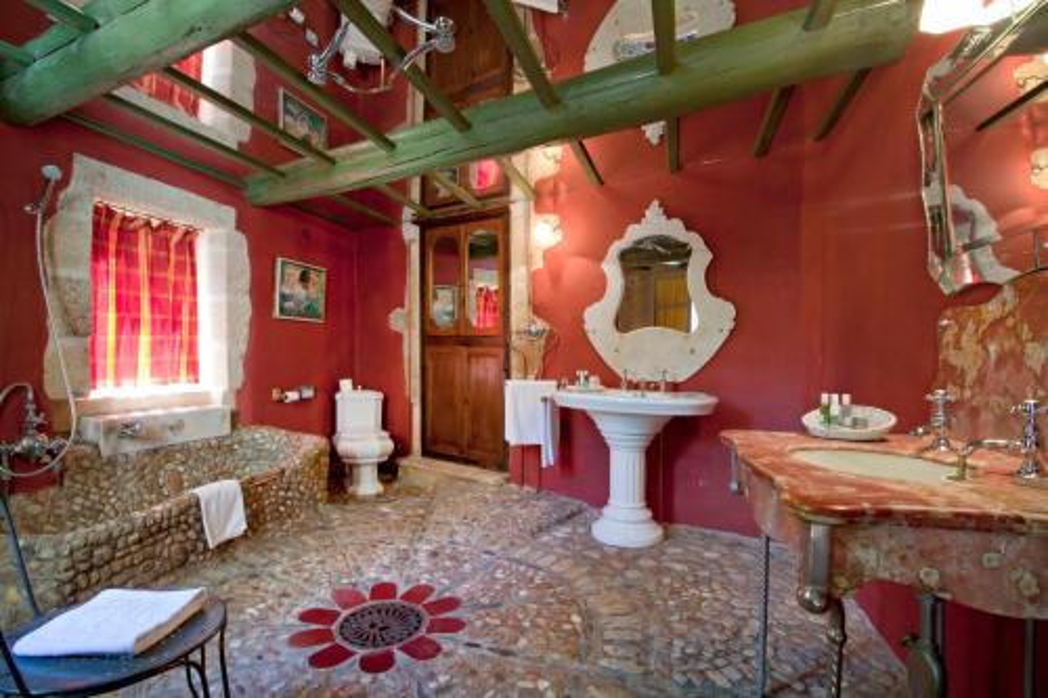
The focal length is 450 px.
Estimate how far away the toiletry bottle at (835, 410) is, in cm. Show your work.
Opposite edges: (835, 392), (837, 424)
Physical size: about 13.0 cm
Size in pixels = sqrt((837 - 835)^2 + (424 - 392)^2) = 32 px
Depth = focal length * physical size / size in pixels = 450 * 13.0 / 32 = 182.8 cm
